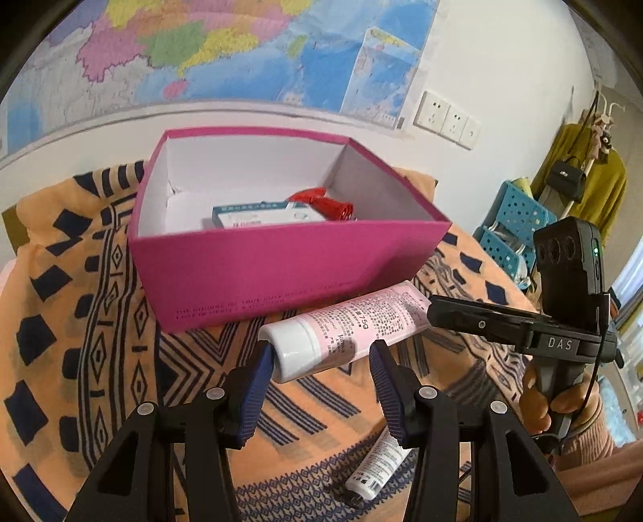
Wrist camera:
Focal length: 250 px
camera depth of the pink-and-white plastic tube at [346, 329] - 5.2 in
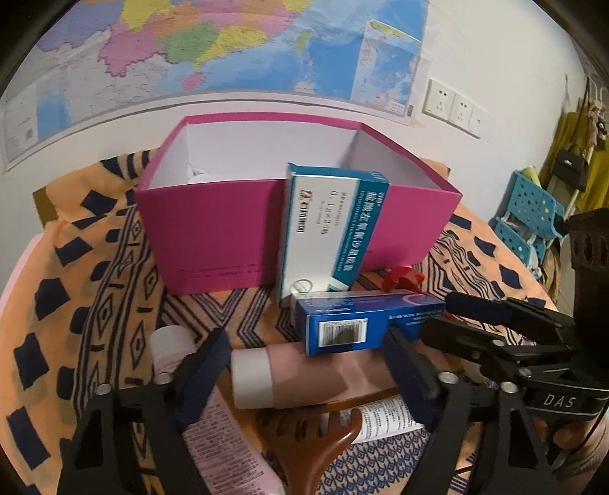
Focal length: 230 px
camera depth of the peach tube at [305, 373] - 5.2 in
